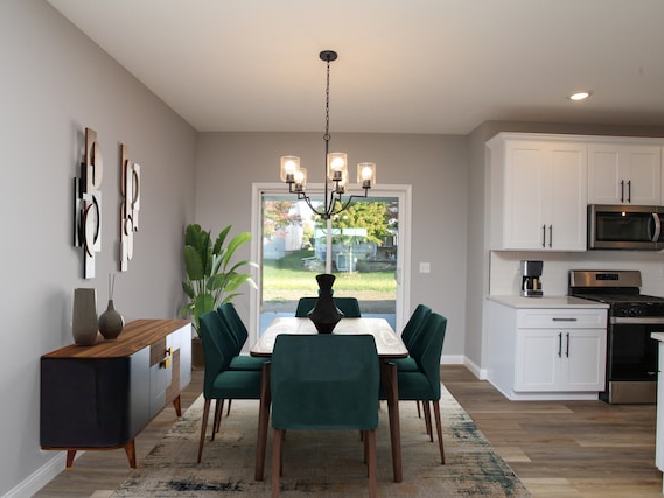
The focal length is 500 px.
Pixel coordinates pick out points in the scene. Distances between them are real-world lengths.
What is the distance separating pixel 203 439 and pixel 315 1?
8.31ft

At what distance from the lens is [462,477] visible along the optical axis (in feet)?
9.21

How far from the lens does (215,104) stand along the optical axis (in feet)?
14.6

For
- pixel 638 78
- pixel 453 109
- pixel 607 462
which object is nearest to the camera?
pixel 607 462

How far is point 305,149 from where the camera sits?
546cm

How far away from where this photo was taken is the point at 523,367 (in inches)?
166

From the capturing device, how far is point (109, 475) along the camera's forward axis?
280 centimetres

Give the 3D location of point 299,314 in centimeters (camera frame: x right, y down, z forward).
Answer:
(-27, 55, 420)

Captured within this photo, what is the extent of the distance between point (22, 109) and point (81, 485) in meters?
1.98

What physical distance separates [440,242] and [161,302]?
2972 millimetres

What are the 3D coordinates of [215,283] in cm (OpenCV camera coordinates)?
(-114, 34, 487)

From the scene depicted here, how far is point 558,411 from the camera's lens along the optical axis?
13.2ft

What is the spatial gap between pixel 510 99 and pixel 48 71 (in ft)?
11.1

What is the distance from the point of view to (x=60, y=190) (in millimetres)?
2754

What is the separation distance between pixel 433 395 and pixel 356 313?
4.48ft

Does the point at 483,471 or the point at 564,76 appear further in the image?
the point at 564,76

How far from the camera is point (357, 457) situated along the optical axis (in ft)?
10.0

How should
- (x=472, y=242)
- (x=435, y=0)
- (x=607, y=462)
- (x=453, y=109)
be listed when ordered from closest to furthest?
(x=435, y=0)
(x=607, y=462)
(x=453, y=109)
(x=472, y=242)

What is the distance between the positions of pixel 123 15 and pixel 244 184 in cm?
280

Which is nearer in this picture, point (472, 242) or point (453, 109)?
point (453, 109)

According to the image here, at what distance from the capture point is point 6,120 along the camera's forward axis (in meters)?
2.32

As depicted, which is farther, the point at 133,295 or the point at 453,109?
the point at 453,109

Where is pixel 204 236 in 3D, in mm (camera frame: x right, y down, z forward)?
(-1280, -130, 5014)
